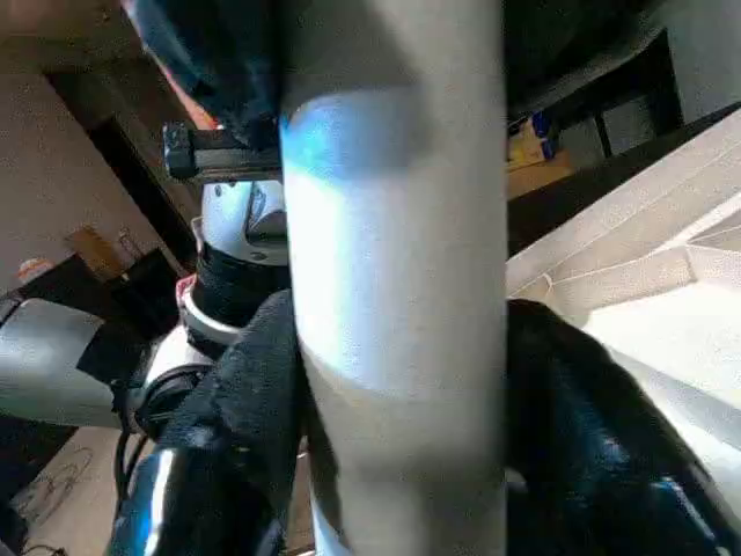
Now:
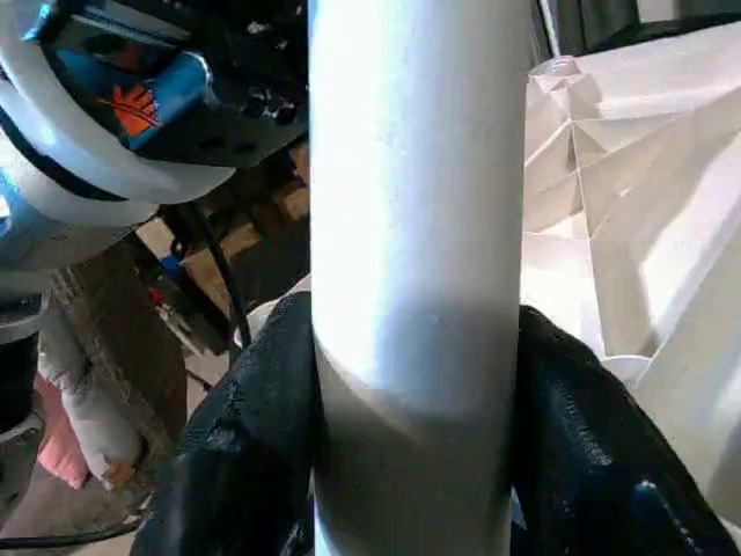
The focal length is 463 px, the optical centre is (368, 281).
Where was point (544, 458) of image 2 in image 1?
on the gripper
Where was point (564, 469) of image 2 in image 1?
on the gripper
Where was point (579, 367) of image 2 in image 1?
on the gripper
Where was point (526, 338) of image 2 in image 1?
on the gripper
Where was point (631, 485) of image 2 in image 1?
on the gripper
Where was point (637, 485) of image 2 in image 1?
on the gripper
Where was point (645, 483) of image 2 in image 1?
on the gripper
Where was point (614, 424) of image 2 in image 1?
on the gripper
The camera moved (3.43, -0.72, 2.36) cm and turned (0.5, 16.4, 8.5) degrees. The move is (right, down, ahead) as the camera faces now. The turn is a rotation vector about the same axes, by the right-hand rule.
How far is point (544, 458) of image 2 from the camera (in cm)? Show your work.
Match in image 1: it moves with the camera, so can't triangulate
Depth: about 7.3 cm
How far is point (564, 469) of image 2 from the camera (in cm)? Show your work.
Match in image 1: it moves with the camera, so can't triangulate
Depth: about 6.8 cm
